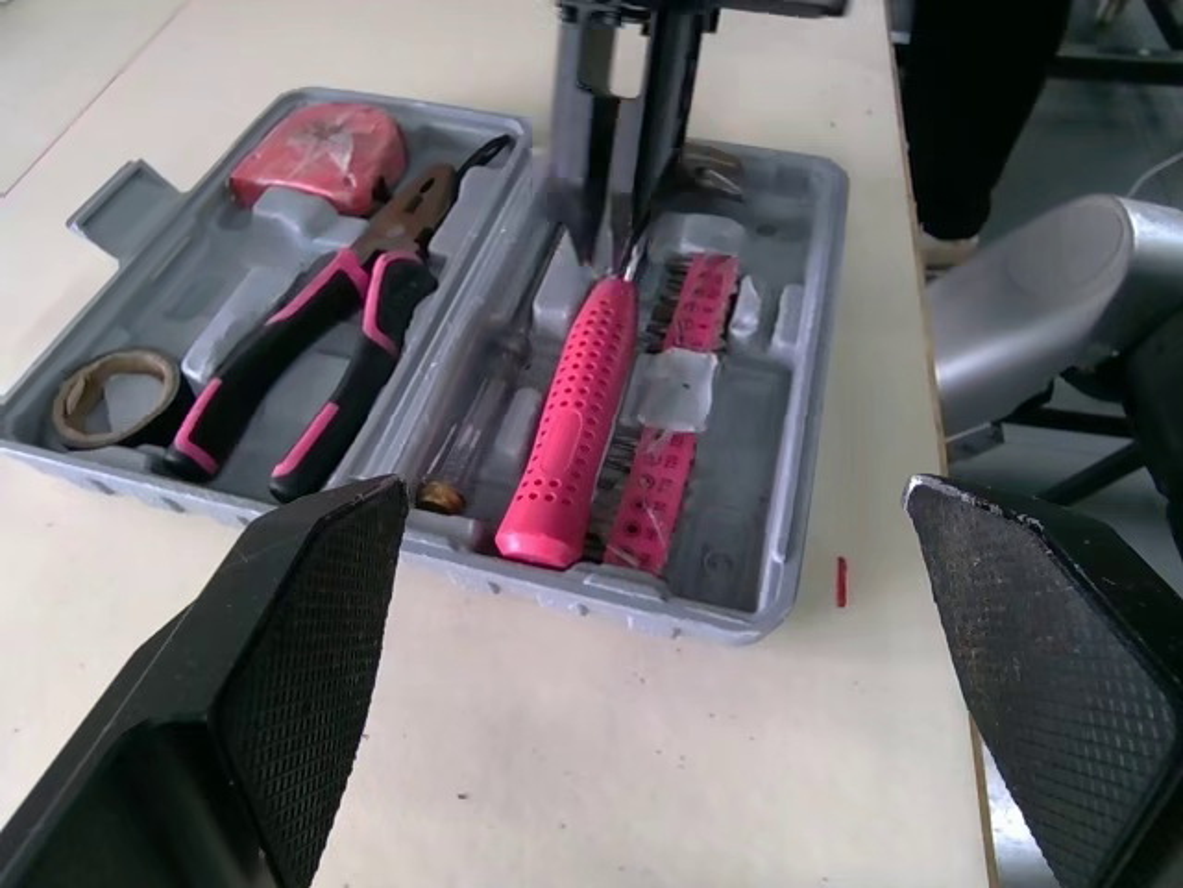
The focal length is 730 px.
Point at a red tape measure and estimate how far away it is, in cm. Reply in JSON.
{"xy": [315, 147], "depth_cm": 29.6}
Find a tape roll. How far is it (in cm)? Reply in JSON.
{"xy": [111, 396], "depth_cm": 24.3}
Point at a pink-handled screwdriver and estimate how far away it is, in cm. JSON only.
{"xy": [573, 415], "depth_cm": 21.8}
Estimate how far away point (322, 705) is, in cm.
7.2
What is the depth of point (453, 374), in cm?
23.3
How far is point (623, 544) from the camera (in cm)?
20.1
